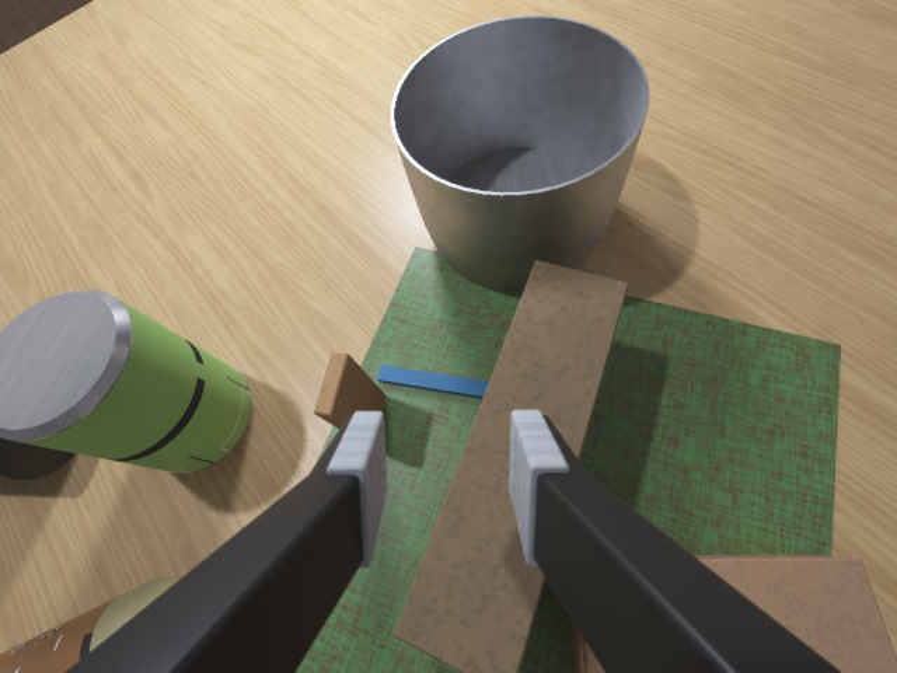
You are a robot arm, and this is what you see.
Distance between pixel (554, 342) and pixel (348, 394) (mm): 105 mm
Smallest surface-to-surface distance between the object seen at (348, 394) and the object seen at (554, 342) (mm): 64 mm
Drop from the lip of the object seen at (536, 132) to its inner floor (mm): 93 mm
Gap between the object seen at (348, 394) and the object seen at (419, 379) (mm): 8 mm
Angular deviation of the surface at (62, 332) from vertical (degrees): 90 degrees
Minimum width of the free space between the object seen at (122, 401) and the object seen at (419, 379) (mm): 85 mm
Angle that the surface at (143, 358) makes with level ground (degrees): 90 degrees
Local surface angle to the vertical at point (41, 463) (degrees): 0 degrees
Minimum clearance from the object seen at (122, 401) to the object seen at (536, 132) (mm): 154 mm
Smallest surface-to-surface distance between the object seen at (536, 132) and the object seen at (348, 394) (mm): 92 mm
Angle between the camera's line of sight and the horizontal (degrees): 64 degrees
